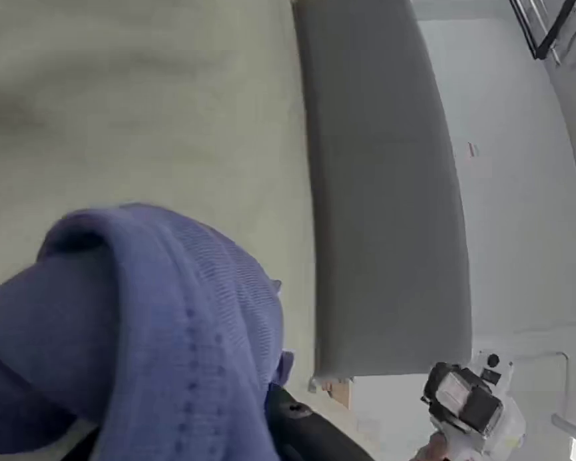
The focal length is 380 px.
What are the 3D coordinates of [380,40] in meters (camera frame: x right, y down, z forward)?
(0.382, -0.721, 1.338)

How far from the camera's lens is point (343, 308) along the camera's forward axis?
114.8cm

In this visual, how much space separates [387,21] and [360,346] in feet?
3.97

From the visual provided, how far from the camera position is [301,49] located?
1.38 m

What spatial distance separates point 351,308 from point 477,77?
6.96m

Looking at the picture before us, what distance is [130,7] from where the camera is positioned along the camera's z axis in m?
0.23

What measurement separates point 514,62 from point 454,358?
7510 millimetres

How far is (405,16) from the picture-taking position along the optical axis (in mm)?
1346

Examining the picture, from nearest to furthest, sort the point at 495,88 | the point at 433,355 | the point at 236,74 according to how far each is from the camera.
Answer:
the point at 236,74, the point at 433,355, the point at 495,88

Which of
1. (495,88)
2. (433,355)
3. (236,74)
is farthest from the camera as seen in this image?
(495,88)

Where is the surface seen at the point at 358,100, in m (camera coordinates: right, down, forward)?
(0.262, -0.455, 1.296)

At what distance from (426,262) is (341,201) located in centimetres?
33.1

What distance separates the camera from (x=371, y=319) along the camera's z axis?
1127 millimetres

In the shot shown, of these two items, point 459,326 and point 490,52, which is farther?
point 490,52

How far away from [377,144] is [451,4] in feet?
24.64

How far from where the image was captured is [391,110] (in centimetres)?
126.6

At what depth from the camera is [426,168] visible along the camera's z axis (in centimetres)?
120.1

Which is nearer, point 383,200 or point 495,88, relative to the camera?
point 383,200

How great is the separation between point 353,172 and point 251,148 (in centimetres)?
73.9

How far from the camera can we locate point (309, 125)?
4.279ft

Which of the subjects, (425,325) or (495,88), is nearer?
(425,325)

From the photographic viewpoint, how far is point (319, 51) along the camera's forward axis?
53.73 inches

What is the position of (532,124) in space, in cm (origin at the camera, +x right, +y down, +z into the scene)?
(459.1, -185.8, 602.2)
